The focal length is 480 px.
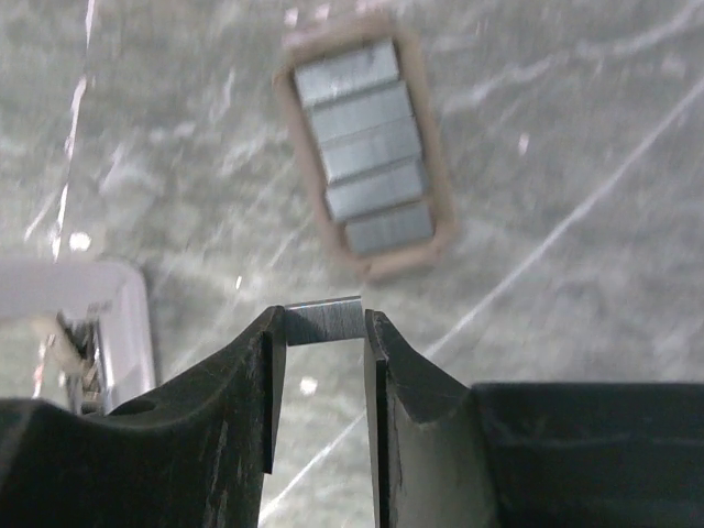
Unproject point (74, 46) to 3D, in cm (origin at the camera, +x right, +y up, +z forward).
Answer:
(-10.1, 7.9, 17.0)

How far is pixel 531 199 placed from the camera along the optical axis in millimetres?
180

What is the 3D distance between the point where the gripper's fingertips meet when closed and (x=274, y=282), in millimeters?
52

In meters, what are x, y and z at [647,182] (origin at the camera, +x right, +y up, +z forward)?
(0.109, 0.030, 0.176)

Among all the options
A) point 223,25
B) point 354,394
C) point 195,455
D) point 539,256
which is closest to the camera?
point 195,455

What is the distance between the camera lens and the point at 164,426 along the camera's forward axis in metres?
0.063

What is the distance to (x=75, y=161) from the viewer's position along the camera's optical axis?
0.182m

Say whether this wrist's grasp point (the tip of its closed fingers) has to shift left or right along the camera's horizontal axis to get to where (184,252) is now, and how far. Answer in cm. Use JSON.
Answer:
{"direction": "left", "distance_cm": 6.0}

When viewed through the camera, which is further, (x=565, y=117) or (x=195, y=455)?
(x=565, y=117)

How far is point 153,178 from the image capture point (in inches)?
7.22

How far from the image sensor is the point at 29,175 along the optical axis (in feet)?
0.607

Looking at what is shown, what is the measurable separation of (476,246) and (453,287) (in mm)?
19

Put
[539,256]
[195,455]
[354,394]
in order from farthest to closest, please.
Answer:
[354,394], [539,256], [195,455]

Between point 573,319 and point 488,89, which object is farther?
point 573,319

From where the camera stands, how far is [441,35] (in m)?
0.164

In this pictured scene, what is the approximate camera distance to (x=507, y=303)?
0.193 m

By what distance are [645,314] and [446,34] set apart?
0.134 meters

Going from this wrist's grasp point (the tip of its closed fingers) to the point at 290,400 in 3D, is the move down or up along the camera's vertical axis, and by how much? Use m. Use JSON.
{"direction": "down", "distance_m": 0.043}

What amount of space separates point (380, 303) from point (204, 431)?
12.5 cm

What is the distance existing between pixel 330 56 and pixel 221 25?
0.041 meters

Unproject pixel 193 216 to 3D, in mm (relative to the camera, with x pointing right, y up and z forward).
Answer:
(-63, 19, 187)

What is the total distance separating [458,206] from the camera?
0.182 meters

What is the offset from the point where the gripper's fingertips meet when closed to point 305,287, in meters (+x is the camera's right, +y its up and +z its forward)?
(-0.011, 0.008, 0.046)

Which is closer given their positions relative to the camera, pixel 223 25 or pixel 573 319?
pixel 223 25

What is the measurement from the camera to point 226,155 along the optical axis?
180mm

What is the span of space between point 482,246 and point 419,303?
33mm
